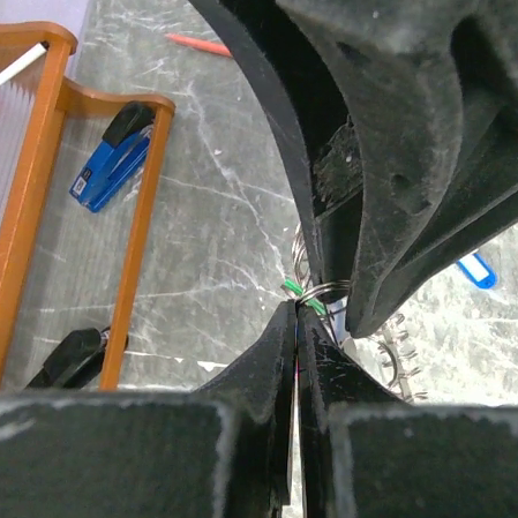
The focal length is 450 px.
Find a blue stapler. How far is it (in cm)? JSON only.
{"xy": [113, 156], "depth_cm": 55.9}
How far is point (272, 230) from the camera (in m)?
0.53
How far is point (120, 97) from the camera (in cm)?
57.7
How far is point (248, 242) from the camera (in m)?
0.54
